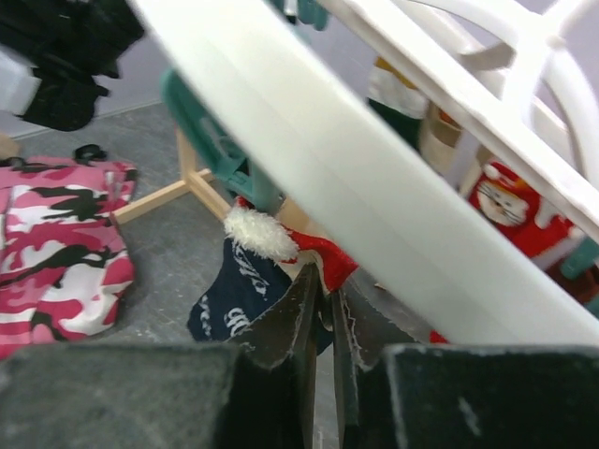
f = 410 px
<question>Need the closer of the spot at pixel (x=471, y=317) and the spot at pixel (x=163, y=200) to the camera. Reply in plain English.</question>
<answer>Going with the spot at pixel (x=471, y=317).</answer>
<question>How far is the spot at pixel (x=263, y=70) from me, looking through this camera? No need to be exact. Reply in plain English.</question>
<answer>8 cm or so.</answer>
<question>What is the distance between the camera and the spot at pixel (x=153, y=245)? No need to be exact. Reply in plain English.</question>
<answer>66 cm or so.</answer>
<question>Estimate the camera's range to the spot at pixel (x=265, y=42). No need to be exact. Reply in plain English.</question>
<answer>It's roughly 8 cm from the lens.</answer>
